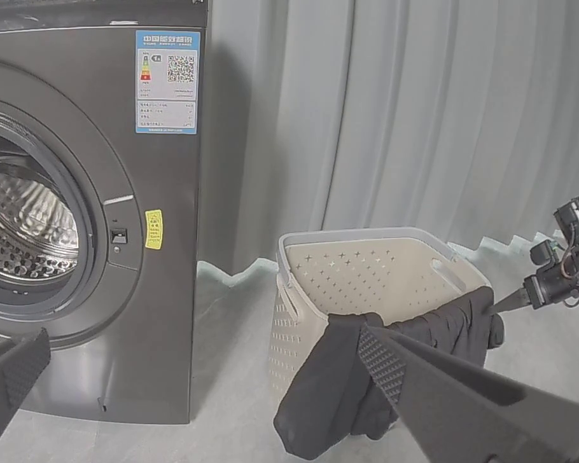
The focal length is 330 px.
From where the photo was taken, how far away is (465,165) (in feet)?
3.867

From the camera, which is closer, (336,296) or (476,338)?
(476,338)

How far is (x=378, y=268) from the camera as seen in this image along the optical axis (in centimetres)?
83.3

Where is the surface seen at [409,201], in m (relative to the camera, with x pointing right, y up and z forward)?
(0.430, 0.097, 1.191)

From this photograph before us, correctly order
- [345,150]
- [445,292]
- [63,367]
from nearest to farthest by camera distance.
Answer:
1. [63,367]
2. [445,292]
3. [345,150]

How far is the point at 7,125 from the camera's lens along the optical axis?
0.905 feet

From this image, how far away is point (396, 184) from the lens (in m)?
1.170

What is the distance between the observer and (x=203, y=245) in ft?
3.592

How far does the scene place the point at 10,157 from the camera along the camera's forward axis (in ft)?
1.629

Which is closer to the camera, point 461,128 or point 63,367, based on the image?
point 63,367

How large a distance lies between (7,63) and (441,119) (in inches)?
47.75

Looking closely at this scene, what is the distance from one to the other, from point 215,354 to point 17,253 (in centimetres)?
53.7

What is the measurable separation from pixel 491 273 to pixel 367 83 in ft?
3.122

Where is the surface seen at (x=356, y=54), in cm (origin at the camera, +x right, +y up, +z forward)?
(22.7, 52.3, 92.9)

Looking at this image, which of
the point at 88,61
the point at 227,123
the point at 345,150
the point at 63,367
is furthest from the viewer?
the point at 345,150

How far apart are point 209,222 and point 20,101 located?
0.781 meters

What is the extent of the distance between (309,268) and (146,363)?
39.9 cm

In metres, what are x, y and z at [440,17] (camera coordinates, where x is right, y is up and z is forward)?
(0.514, 0.631, 0.892)

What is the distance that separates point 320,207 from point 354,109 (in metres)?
0.331

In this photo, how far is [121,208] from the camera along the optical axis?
1.205 feet

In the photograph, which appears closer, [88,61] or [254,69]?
[88,61]

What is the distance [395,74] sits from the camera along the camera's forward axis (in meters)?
0.946

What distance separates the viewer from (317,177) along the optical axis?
103.6 centimetres
